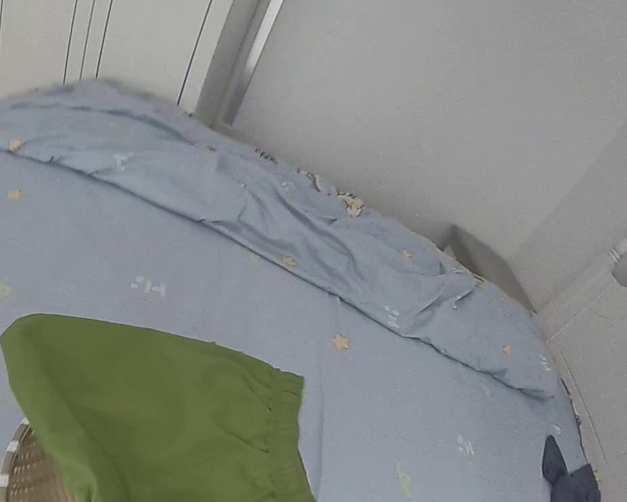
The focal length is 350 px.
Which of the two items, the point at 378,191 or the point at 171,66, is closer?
the point at 171,66

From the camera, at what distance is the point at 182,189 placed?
0.64 m

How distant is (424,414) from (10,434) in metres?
0.62

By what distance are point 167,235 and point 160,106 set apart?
527 millimetres

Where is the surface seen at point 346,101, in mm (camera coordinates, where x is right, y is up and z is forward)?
(162, 634, 1546)

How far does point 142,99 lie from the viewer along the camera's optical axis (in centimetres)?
89.0

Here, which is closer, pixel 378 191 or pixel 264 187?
pixel 264 187

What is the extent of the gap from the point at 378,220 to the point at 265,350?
0.57 m

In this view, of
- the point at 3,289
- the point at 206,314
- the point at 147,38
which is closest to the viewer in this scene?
the point at 3,289

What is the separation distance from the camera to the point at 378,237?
2.938 feet

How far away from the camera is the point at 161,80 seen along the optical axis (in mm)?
1001

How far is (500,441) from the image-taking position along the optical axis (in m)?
0.67

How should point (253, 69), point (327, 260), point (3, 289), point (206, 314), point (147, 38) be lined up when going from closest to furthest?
point (3, 289), point (206, 314), point (327, 260), point (147, 38), point (253, 69)

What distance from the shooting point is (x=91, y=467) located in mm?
146

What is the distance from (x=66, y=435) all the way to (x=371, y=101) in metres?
1.63

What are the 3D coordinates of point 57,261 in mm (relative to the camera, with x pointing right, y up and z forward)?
(-346, 3, 402)

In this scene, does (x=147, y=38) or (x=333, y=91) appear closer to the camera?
(x=147, y=38)

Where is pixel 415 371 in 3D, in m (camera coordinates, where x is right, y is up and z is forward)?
(0.204, -0.218, 0.662)

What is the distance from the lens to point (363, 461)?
0.43m

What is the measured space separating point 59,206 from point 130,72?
0.69 meters

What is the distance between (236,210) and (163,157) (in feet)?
0.59

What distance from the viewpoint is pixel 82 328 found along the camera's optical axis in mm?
236

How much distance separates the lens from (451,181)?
171.6 centimetres
